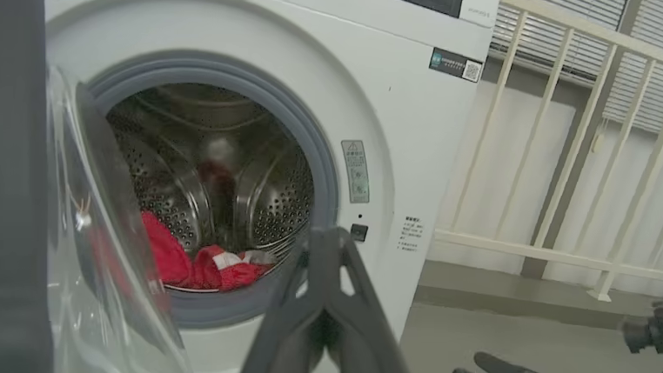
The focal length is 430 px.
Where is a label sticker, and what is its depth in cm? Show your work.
Pixel: (455, 64)
Edges: (431, 57), (480, 72)
Apparent size = sqrt((480 - 431)**2 + (72 - 57)**2) = 51 px
Physical size ~ 5.9 cm
Distance = focal length * physical size / apparent size = 430 * 5.9 / 51 = 49.7 cm
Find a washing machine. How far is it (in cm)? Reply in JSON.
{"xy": [257, 32], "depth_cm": 44.1}
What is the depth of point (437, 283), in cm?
143.2
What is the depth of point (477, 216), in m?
1.489
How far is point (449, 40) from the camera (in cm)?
46.0
